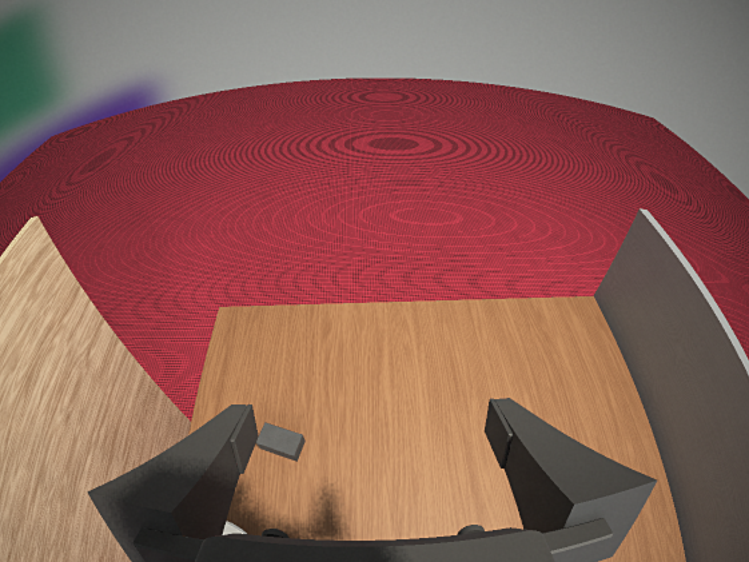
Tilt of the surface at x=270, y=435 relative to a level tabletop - 0°
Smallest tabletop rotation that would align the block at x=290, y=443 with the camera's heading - 76°
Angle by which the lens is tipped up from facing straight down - 45°
